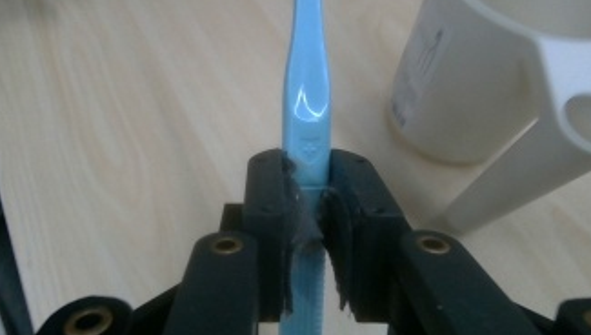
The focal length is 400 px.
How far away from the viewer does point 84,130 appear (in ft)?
0.718

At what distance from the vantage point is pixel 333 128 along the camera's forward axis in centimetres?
22.9

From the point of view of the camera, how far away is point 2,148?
0.211m

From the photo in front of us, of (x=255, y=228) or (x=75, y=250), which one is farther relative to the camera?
(x=75, y=250)

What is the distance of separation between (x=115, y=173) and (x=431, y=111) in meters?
0.165

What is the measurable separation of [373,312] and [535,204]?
178 millimetres

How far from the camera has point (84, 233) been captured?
0.195m

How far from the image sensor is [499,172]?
15.0 cm

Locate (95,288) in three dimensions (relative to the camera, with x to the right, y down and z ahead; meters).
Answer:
(-0.096, 0.058, 0.184)

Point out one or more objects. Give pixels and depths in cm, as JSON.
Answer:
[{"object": "toothbrush", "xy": [306, 73], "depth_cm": 9.2}, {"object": "cup", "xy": [511, 53], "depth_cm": 14.0}]

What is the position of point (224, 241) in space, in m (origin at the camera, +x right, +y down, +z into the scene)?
(-0.013, 0.013, 0.070)

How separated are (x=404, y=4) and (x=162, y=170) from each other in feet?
0.642

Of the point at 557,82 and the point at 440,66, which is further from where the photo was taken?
the point at 440,66

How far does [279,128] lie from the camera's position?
22.7 cm

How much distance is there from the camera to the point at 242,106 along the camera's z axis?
0.232 m

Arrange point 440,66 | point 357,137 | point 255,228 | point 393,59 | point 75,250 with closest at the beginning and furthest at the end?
point 255,228 → point 440,66 → point 75,250 → point 357,137 → point 393,59

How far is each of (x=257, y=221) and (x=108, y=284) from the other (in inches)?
5.77

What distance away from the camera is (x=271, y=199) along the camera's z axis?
7.9cm
